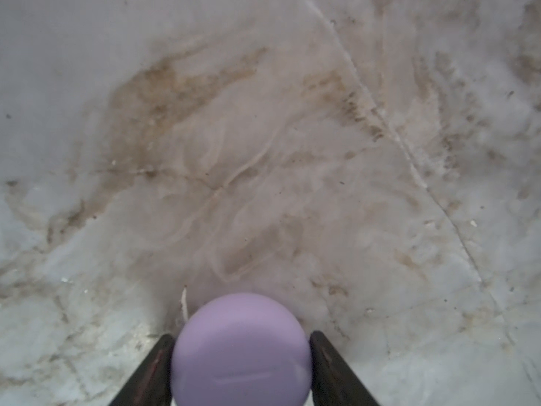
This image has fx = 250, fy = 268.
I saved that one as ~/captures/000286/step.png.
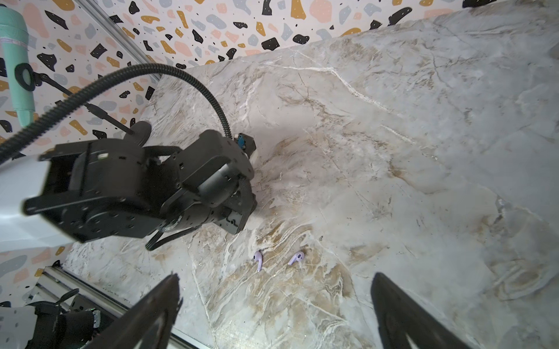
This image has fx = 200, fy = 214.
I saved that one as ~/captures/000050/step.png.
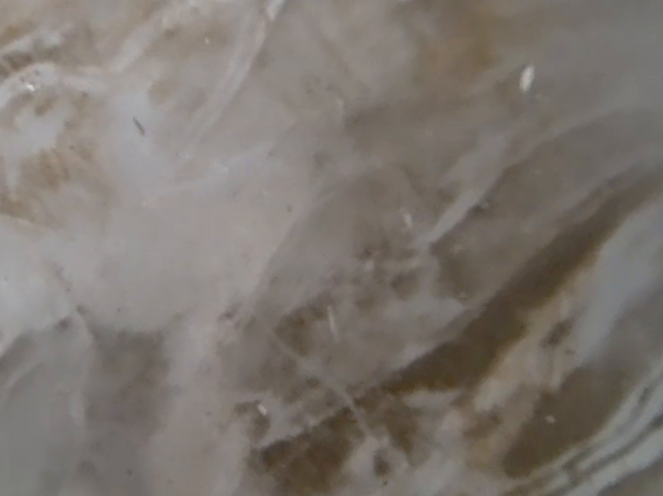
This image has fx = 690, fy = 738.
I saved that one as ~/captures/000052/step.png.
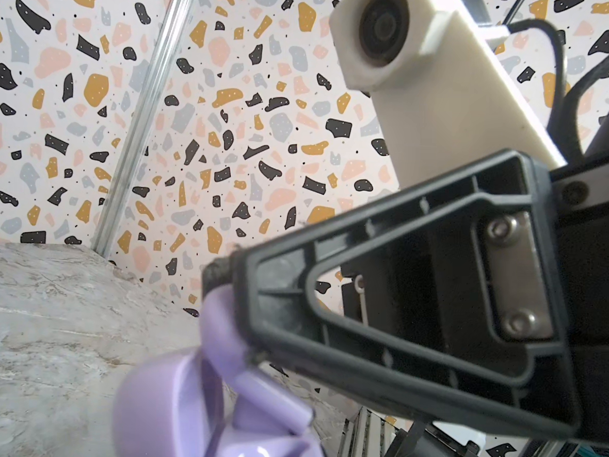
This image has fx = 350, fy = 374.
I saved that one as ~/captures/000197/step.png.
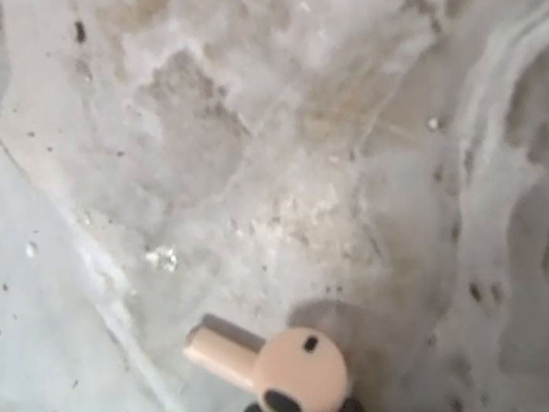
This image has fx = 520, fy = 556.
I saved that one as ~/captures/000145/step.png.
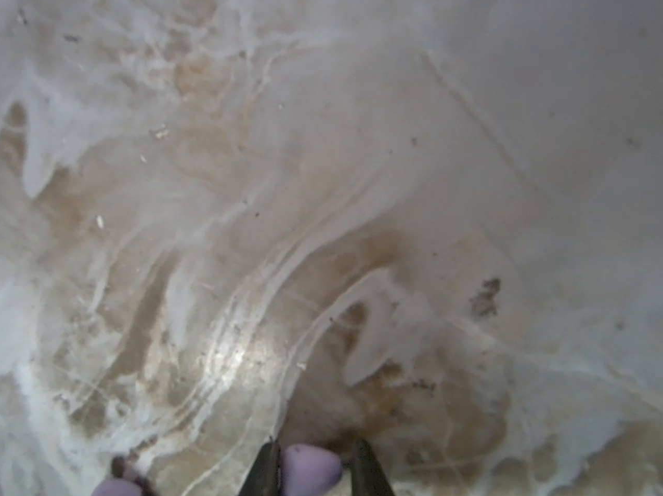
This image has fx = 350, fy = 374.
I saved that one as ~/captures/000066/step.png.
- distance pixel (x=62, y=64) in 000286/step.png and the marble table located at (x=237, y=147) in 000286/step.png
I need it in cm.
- ~6.3 cm
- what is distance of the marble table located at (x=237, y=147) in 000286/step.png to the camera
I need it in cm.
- ~9.0 cm
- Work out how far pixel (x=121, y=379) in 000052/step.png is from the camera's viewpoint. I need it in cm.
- ~10.1 cm
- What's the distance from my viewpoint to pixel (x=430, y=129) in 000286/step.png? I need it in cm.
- ~10.4 cm
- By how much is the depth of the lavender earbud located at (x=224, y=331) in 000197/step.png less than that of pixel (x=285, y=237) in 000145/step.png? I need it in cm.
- 3.0 cm
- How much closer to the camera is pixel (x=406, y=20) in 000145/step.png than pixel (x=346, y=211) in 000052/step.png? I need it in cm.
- 2.4 cm
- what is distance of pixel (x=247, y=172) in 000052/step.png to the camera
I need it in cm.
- ~9.7 cm
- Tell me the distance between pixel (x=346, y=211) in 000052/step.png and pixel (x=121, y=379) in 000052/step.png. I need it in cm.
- ~4.1 cm
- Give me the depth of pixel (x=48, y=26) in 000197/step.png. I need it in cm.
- ~59.5 cm
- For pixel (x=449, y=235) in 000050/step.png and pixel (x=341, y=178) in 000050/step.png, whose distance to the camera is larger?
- Pixel (x=341, y=178) in 000050/step.png
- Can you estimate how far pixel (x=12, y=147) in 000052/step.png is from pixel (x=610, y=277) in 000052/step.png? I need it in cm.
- ~8.6 cm
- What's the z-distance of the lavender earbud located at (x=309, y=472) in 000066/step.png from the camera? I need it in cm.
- ~8.8 cm
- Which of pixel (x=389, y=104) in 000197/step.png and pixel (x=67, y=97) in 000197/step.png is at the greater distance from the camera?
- Pixel (x=67, y=97) in 000197/step.png
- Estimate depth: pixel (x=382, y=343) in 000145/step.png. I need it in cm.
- ~9.3 cm
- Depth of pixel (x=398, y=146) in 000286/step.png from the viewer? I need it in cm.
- ~10.2 cm
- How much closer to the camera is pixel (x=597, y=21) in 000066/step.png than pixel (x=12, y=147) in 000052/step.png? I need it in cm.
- 2.8 cm
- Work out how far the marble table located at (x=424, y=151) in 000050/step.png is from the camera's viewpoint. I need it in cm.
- ~34.1 cm
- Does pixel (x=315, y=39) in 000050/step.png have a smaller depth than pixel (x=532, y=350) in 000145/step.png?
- No
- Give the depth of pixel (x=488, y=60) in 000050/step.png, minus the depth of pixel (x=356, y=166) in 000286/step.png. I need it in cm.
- 26.4 cm
